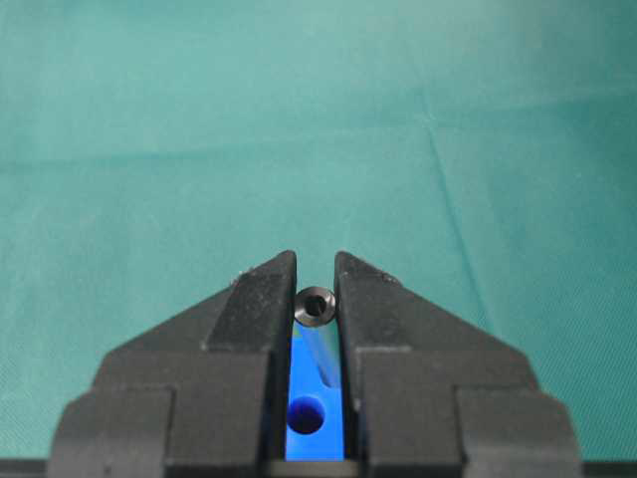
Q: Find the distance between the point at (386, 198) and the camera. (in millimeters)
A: 326 millimeters
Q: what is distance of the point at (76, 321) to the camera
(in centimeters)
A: 29.2 centimeters
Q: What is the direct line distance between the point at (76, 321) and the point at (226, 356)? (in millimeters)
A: 219 millimeters
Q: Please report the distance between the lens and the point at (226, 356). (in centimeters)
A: 9.4 centimeters
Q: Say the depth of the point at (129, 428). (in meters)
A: 0.078 meters
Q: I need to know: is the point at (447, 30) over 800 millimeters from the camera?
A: no
